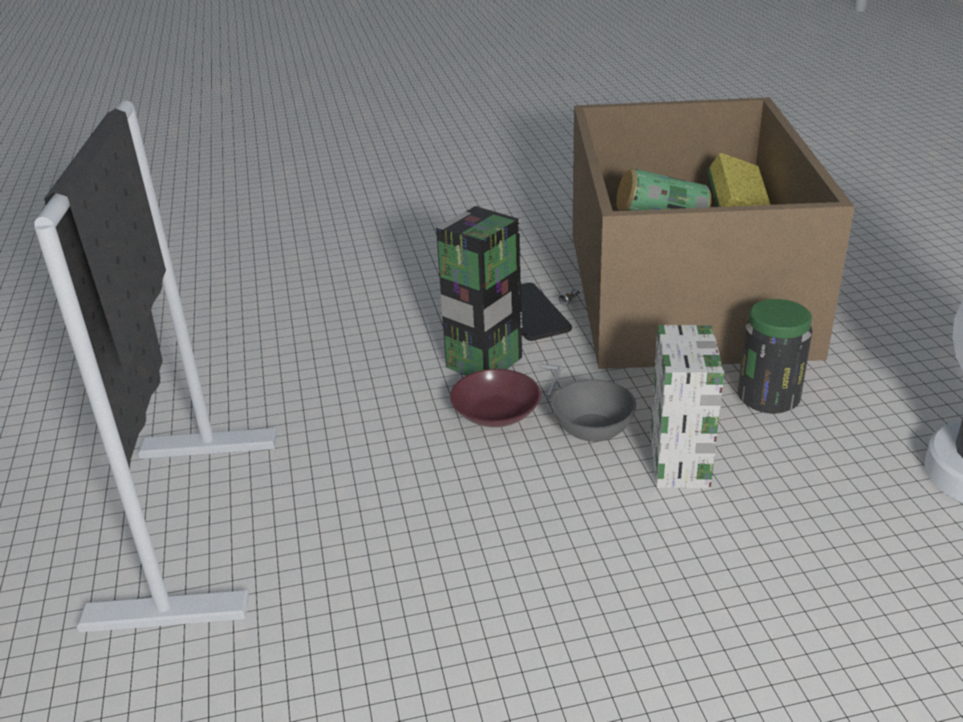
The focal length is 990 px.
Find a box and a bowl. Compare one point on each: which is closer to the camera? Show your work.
Box: pixel (685, 405), depth ≈ 103.4 cm
Bowl: pixel (495, 397), depth ≈ 124.9 cm
Comparison: 103.4 < 124.9
Closer: box
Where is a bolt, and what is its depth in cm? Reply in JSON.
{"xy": [568, 297], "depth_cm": 143.1}
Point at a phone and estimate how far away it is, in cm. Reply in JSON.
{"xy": [540, 315], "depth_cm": 140.5}
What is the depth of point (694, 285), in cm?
123.2
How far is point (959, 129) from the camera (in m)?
1.956
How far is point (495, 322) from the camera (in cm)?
124.8
